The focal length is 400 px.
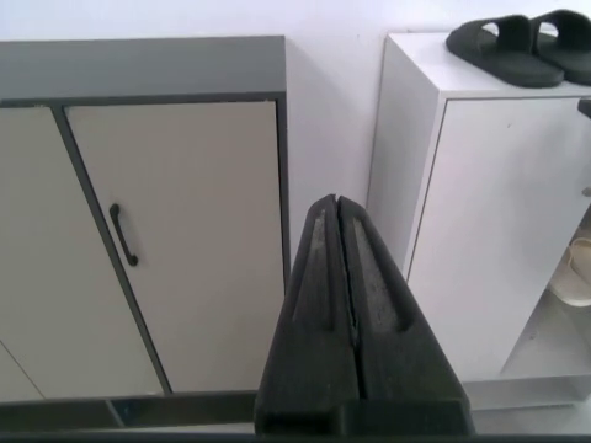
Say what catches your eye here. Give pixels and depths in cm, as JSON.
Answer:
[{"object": "white cabinet", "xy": [415, 74], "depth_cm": 53.3}, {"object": "dark-topped cabinet", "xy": [95, 68], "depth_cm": 53.1}]

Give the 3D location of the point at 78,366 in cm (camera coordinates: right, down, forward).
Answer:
(-40.0, 26.6, 75.3)

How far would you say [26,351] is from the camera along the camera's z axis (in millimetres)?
725

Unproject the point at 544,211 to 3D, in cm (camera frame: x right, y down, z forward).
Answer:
(34.8, -1.5, 56.3)

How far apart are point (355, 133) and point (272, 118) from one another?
0.35 metres

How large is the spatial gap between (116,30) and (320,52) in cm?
32.7

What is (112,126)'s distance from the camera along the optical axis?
0.47 m

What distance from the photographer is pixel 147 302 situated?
0.65 meters

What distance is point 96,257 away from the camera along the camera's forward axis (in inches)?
23.13

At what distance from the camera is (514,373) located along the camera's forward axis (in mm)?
857

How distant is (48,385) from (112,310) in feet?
0.95

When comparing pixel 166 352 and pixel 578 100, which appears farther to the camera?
pixel 166 352

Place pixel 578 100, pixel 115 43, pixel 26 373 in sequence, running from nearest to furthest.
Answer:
1. pixel 578 100
2. pixel 115 43
3. pixel 26 373

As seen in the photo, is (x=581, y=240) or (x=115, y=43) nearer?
(x=115, y=43)

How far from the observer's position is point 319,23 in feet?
2.16

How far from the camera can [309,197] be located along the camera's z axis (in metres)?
0.86

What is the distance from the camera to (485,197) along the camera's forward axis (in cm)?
54.4

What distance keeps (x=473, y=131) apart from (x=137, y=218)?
437 mm
